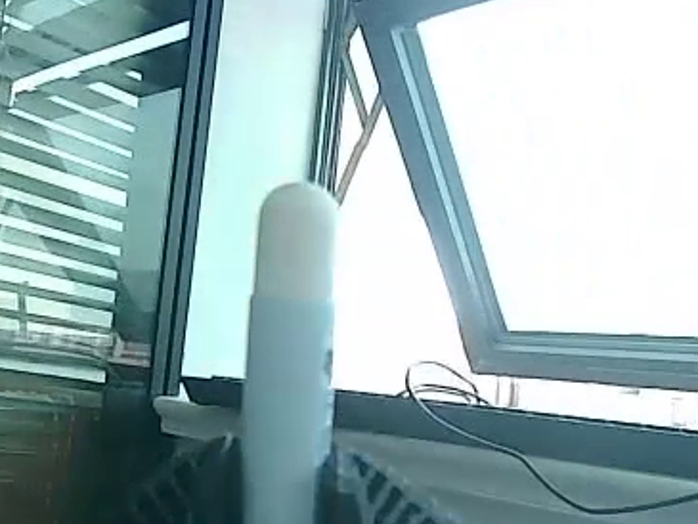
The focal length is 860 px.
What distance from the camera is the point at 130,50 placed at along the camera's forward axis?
0.795 metres

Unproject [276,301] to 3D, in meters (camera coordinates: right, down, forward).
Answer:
(-0.010, 0.005, 0.119)

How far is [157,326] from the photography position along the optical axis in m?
0.789

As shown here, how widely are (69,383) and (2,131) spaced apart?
0.724 ft

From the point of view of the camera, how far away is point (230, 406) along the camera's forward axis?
0.686 metres

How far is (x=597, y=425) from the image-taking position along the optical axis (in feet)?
1.570

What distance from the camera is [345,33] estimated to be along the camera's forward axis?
916 mm

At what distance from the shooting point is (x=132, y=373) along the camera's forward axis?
781 millimetres

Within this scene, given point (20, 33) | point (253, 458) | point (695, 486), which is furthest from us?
point (20, 33)

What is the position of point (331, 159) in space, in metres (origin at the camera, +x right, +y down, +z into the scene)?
(-0.018, -0.106, 0.900)

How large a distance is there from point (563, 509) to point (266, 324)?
16.00 inches

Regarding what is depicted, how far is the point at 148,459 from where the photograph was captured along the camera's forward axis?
78.3cm

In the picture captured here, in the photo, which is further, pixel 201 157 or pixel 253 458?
pixel 201 157

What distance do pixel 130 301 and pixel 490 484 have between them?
1.330ft

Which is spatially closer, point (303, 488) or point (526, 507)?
point (303, 488)

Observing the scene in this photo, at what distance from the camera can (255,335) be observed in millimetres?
119

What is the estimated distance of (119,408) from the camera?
773 mm

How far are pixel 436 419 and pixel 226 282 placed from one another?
333mm

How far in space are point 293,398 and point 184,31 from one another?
30.16 inches

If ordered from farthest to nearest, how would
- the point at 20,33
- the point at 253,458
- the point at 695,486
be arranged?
1. the point at 20,33
2. the point at 695,486
3. the point at 253,458

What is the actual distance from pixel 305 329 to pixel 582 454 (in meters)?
0.399

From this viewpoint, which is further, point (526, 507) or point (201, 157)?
point (201, 157)

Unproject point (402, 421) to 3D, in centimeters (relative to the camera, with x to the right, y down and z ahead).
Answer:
(3.5, 10.5, 56.1)
